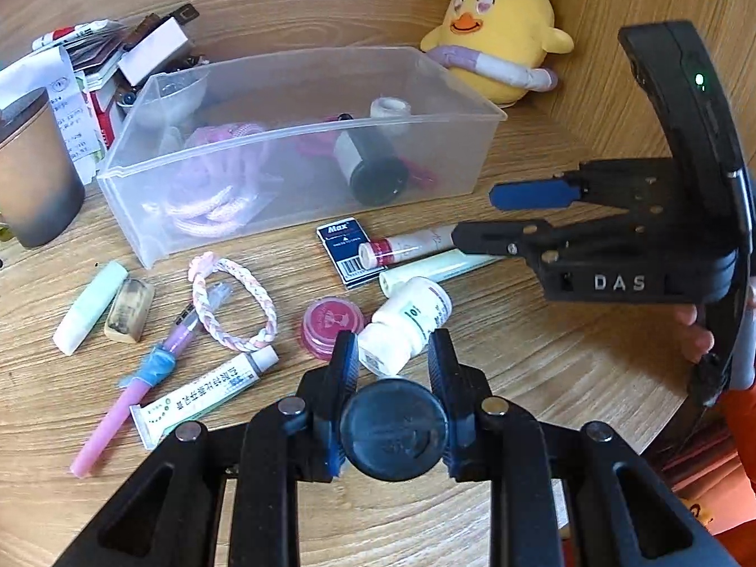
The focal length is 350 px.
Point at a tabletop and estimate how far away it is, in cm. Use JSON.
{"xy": [536, 385], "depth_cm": 16.7}
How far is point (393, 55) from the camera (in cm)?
30.3
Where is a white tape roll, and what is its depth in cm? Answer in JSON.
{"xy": [388, 107], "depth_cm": 30.2}
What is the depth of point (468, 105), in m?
0.248
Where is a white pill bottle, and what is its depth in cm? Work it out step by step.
Location: (407, 320)
Edge pixels: (367, 368), (439, 285)
Size in the image = √((439 − 367)² + (368 − 285)²) = 110 px
Physical size ≈ 5.3 cm
Depth = focal length × physical size ÷ size in the image = 350 × 5.3 ÷ 110 = 16.9 cm
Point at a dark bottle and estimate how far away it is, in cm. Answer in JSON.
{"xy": [372, 165], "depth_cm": 20.9}
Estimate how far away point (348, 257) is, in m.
0.207
